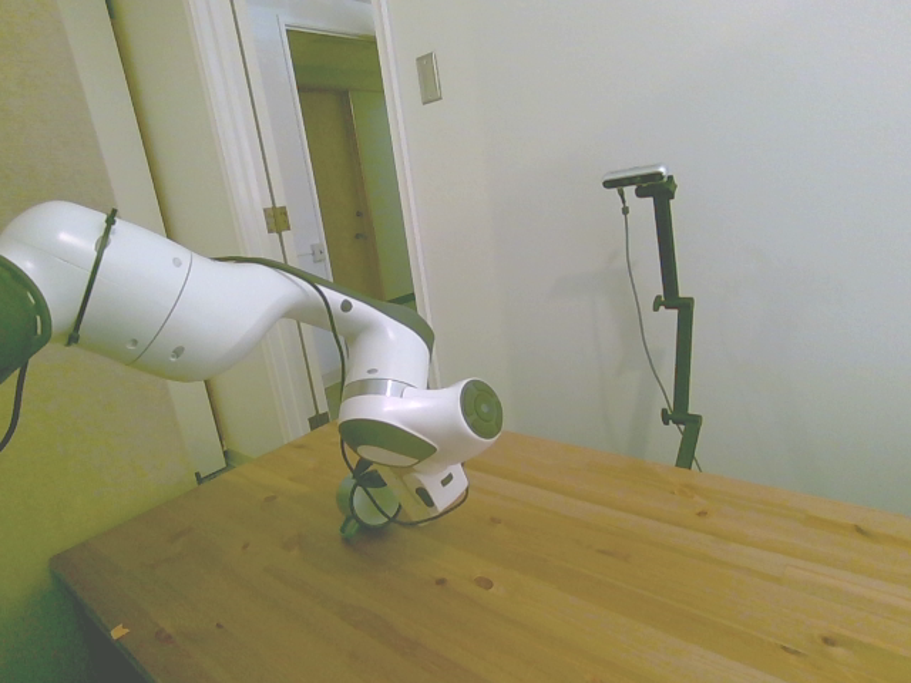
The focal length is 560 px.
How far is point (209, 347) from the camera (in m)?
0.454
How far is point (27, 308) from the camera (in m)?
0.355
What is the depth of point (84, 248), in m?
0.395
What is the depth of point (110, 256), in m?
0.404
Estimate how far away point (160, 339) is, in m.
0.431
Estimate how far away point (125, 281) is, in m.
0.408
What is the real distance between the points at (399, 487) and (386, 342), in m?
0.249
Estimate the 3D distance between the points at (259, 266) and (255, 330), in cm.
7.2
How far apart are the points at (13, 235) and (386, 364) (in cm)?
33.6
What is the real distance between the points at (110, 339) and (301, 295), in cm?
17.6
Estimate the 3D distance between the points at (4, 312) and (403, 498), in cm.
53.8
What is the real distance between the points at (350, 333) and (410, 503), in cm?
27.1
